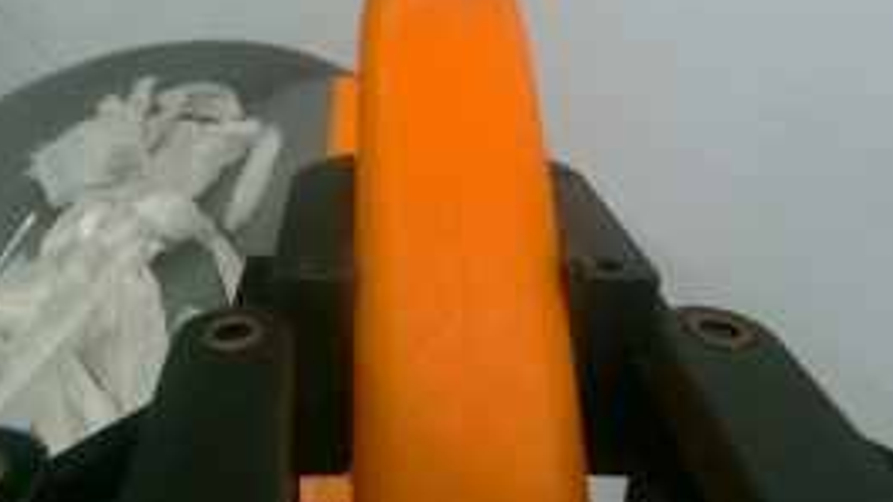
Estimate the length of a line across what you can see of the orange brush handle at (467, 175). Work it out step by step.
True size ≈ 2.3 cm
Opposite edges: (354, 179), (546, 173)
Apparent size = √((546 − 354)² + (179 − 173)²) = 192 px
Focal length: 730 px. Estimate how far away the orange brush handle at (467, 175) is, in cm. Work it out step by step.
Depth = focal length × true size / apparent size = 730 × 2.3 / 192 = 8.7 cm
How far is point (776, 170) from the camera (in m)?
0.235
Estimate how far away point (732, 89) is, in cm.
25.8
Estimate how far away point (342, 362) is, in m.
0.080
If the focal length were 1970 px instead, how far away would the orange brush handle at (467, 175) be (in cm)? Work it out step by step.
Depth = focal length × true size / apparent size = 1970 × 2.3 / 192 = 23.6 cm
